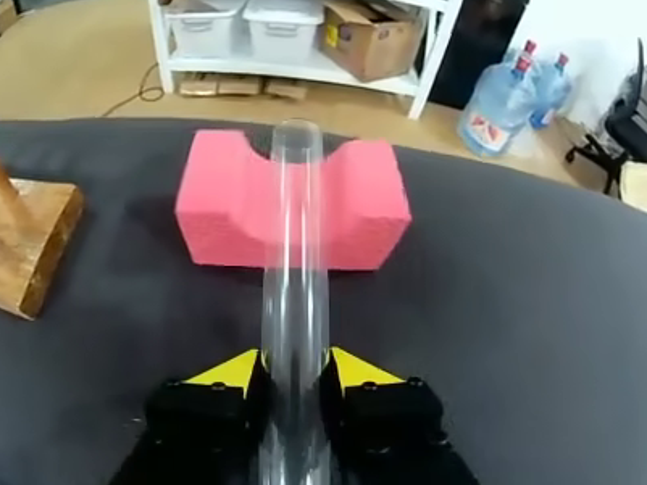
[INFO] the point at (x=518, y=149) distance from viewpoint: 146.6 cm
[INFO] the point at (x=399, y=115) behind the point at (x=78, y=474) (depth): 136.3 cm
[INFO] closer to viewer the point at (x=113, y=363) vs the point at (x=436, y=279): The point at (x=113, y=363)
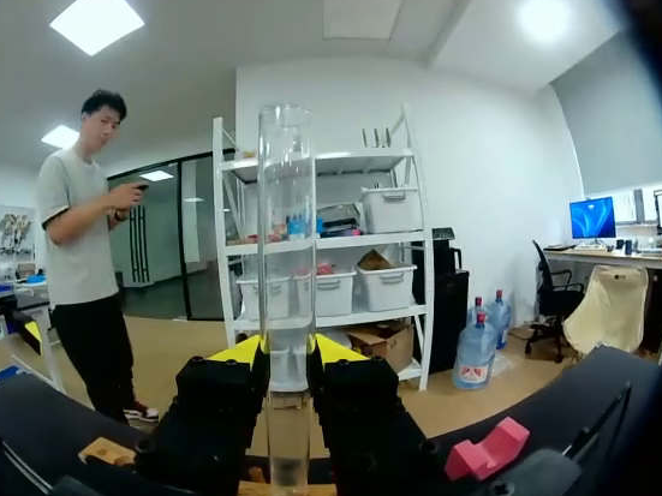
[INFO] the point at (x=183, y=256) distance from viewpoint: 303.9 cm
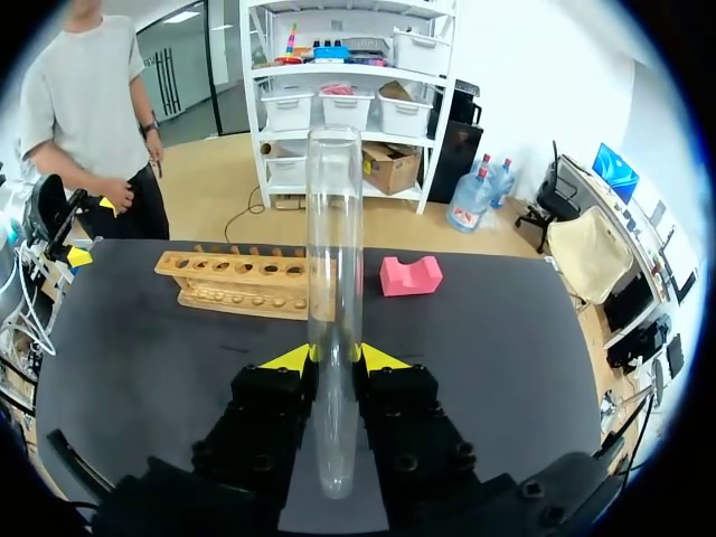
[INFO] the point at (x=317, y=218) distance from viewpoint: 9.7 cm
